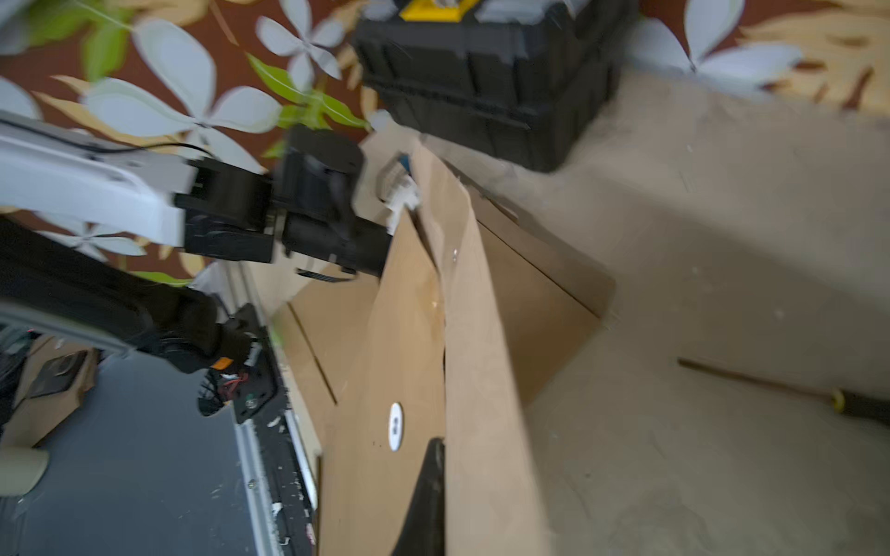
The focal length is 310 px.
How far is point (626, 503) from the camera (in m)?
0.266
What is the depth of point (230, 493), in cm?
40.9
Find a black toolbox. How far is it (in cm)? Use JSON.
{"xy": [502, 82], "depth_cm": 36.5}
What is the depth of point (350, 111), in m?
0.693
